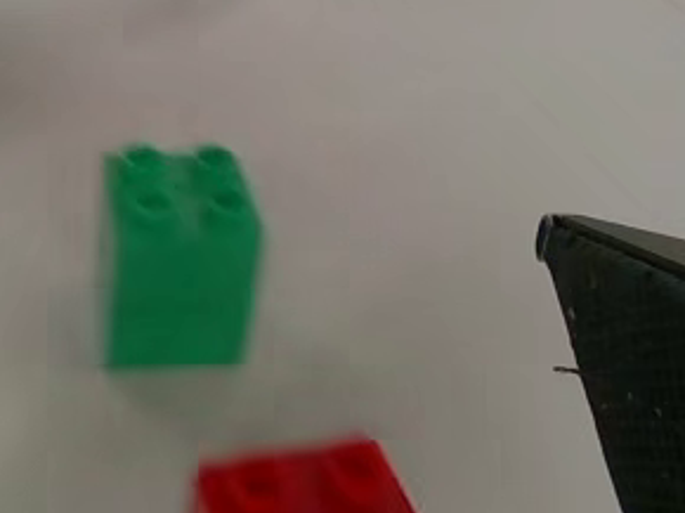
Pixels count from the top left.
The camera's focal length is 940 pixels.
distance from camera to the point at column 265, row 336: 0.23 meters
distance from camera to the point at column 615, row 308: 0.10 meters
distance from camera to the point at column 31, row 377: 0.20 meters
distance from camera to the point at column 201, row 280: 0.19 meters
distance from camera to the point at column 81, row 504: 0.18 meters
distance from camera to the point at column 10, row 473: 0.18 meters
